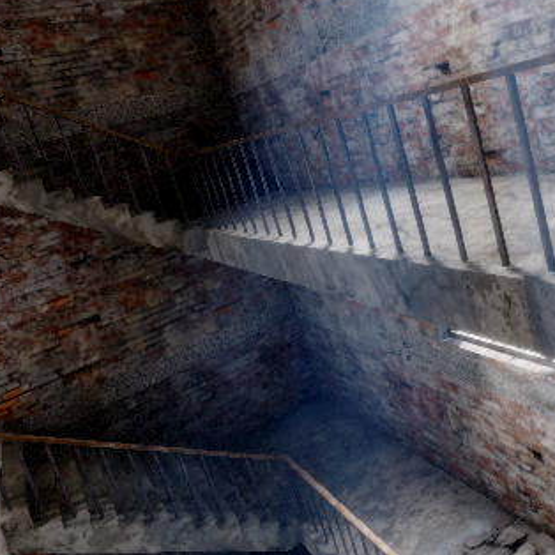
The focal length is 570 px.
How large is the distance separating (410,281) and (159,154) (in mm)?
5996

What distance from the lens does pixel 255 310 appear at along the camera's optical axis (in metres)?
8.90

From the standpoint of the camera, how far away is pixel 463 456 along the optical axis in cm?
617

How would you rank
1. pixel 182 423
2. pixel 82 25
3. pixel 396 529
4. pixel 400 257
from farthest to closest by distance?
1. pixel 182 423
2. pixel 82 25
3. pixel 396 529
4. pixel 400 257

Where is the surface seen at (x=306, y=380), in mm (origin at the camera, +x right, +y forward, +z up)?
(544, 9399, -1601)

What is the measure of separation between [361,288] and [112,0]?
6268 mm

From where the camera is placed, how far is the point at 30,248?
7.64 metres

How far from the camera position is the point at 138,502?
263 inches

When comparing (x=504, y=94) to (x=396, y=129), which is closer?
(x=396, y=129)

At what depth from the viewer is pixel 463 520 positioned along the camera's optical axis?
5915 millimetres

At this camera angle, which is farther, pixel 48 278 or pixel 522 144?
pixel 48 278

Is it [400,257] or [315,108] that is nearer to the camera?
[400,257]

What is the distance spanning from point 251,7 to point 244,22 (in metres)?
0.33

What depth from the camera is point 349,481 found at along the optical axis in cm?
721

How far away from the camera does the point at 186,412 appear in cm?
869

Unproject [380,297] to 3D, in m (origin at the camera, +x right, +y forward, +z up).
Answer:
(0.59, 3.13, -0.10)

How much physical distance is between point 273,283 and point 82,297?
264 centimetres

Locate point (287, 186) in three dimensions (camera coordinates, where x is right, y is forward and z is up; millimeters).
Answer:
(171, 7662, 1261)

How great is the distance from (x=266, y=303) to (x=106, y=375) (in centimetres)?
235

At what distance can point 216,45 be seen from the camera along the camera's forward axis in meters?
8.02

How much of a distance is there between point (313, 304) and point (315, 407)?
1.83 m

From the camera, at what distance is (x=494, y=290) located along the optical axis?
2.25m

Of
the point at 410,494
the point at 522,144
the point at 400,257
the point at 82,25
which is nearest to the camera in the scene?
the point at 522,144
